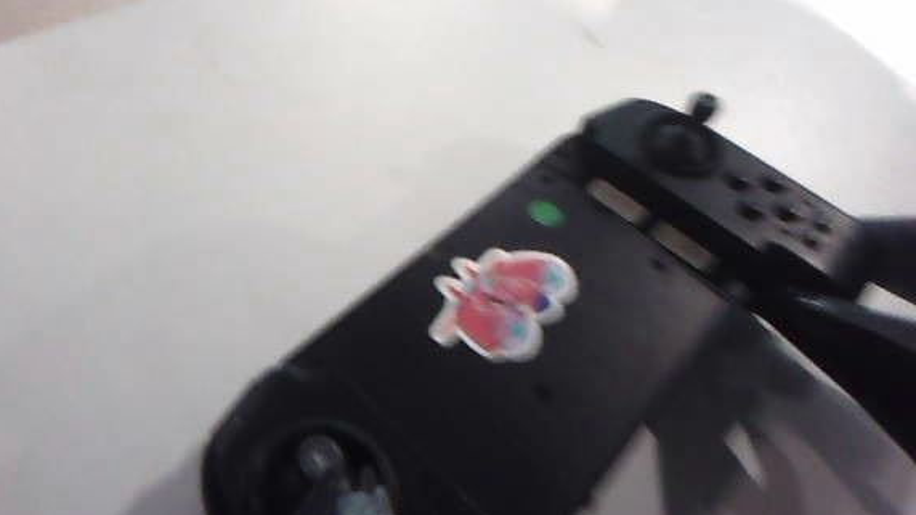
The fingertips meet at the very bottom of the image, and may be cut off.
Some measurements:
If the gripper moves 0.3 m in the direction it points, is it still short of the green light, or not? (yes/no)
No
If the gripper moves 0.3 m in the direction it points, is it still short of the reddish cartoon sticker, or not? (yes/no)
No
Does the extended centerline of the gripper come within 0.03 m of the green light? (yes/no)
No
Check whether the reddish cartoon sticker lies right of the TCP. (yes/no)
Yes
